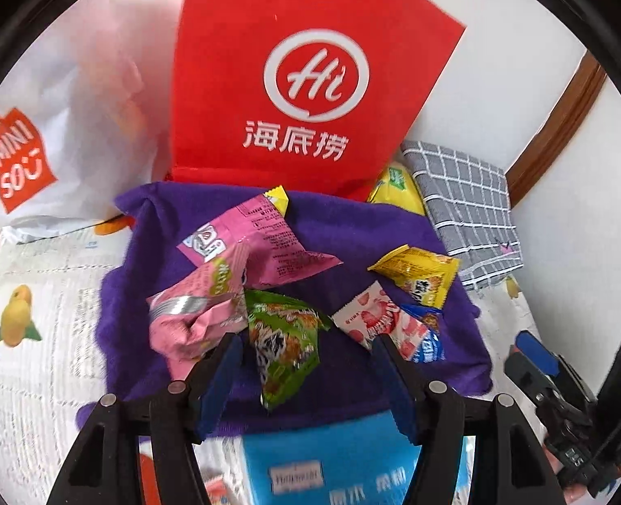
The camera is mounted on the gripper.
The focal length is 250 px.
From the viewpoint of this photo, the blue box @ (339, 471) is 9.1 cm away.
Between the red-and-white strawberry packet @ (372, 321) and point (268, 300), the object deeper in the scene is the red-and-white strawberry packet @ (372, 321).
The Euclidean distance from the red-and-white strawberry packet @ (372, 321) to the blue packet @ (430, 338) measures 6.5 cm.
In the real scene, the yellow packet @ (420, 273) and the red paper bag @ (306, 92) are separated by 19.5 cm, point to point.
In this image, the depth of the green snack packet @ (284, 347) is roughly 13.7 cm.
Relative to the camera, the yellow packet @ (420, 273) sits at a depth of 23.0 cm.
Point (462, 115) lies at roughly 32.9 cm from the camera.
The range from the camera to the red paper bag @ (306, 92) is 17.4 cm.
